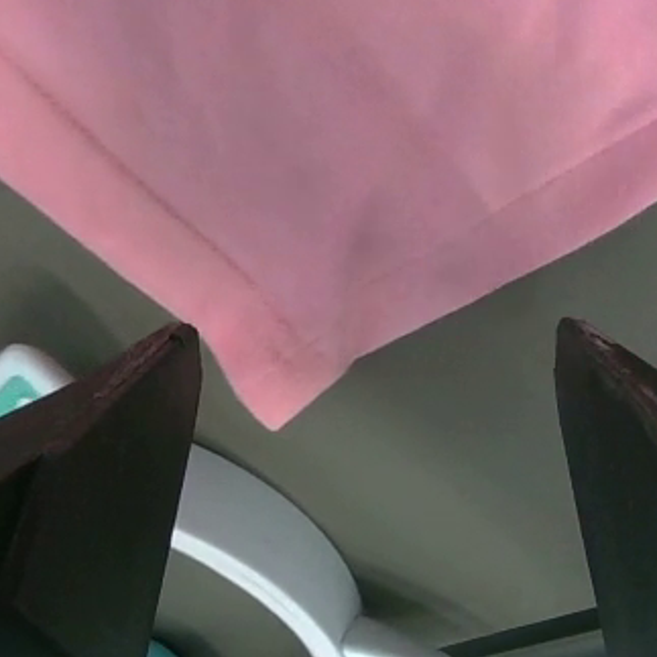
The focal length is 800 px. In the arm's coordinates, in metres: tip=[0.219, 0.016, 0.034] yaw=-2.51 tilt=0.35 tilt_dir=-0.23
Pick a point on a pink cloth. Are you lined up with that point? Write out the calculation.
Pink cloth: at (338, 35)
Spot straight below the gripper: (397, 277)
Error right in the image ≈ -0.010 m
Error up in the image ≈ 0.052 m
Image right, in the arm's axes = (cos(yaw), sin(yaw)) = (cos(-2.51), sin(-2.51)) = (-0.807, -0.590)
Image up, in the arm's axes = (-sin(yaw), cos(yaw)) = (0.590, -0.807)
Move = error right × image right + error up × image up = -0.010 × (-0.807, -0.590) + 0.052 × (0.590, -0.807) = (0.039, -0.036) m
Goal = tip + move = (0.219, 0.016) + (0.039, -0.036) = (0.258, -0.020) m
Distance to move = √(0.039² + (-0.036)²) = 0.053 m
Lined up (within 0.02 m)? 0.053 ≥ 0.02, so no
